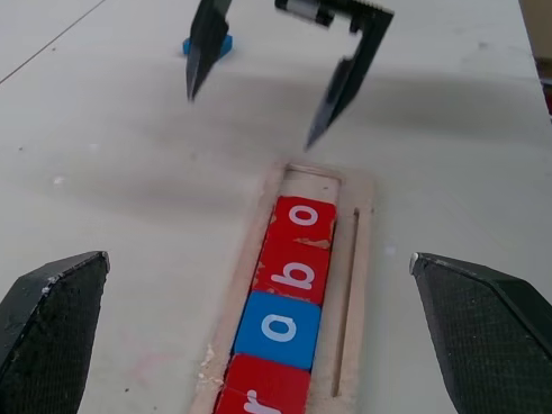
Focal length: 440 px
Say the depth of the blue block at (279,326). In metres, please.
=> About 0.177 m.
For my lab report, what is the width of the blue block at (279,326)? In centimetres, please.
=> About 3.0 cm.
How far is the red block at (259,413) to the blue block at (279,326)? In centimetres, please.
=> About 3.6 cm.
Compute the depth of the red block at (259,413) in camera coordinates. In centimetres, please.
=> About 15.5 cm.
